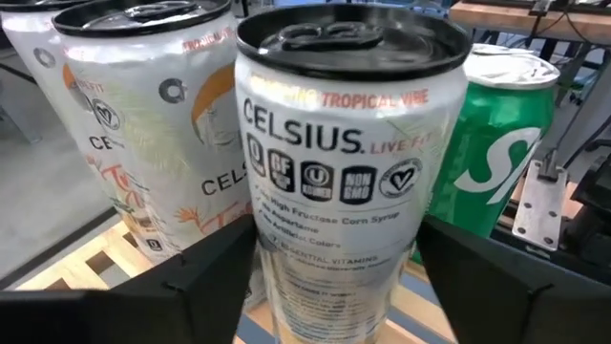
**How far does the surface at (x=375, y=119) lie from the point of view of this shot?
(1) 0.060 m (2) 0.087 m**
(1)

**So how far away from us is the surface at (x=152, y=32) in this picture?
(1) 0.042 m (2) 0.092 m**
(2)

**How far off is the surface at (x=345, y=314) from whoever took this picture?
(1) 0.196 m (2) 0.028 m (3) 0.102 m (4) 0.053 m**
(3)

**I'm trying to figure out if the surface at (x=143, y=70) or the surface at (x=311, y=148) is closer to the camera. Which?
(1) the surface at (x=311, y=148) (2) the surface at (x=143, y=70)**
(1)

**distance from camera to the surface at (x=320, y=105)?
(1) 0.038 m (2) 0.024 m (3) 0.095 m (4) 0.060 m**
(4)

**Depth estimate for the surface at (x=191, y=259), please.
(1) 0.128 m (2) 0.071 m (3) 0.229 m (4) 0.040 m**
(2)

